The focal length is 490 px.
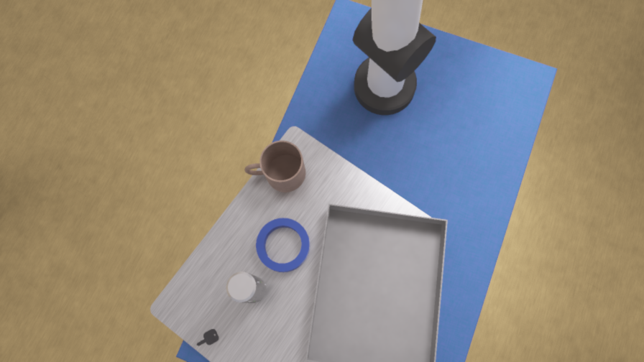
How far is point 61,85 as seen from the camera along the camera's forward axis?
6.796ft

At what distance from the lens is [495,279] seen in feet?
5.94

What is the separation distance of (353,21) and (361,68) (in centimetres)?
14.4

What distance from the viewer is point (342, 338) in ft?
3.13

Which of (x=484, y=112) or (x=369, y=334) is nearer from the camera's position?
(x=369, y=334)

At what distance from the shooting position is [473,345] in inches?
69.13

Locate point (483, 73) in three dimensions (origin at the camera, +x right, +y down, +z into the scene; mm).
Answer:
(360, -239, 1093)

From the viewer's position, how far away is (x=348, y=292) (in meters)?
0.98

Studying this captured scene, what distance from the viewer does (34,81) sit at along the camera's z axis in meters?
2.08

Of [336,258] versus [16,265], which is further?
[16,265]

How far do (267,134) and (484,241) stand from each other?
46.12 inches

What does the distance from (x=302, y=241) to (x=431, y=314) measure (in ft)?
0.95

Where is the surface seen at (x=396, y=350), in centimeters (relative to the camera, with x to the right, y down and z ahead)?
(14.4, 32.7, 94.7)

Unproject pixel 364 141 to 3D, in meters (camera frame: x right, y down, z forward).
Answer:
(0.091, -0.085, 1.062)

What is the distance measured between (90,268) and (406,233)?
1388 mm

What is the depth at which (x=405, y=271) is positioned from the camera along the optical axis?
0.98m

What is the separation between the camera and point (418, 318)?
96.0 cm

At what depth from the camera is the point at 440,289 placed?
93.1 centimetres

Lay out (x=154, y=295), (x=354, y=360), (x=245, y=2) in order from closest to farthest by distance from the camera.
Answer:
(x=354, y=360), (x=154, y=295), (x=245, y=2)

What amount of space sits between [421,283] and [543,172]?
1.17 meters

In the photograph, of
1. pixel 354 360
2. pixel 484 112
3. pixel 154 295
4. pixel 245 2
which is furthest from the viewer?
pixel 245 2

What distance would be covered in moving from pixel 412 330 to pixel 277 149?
17.70 inches

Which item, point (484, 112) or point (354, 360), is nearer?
point (354, 360)
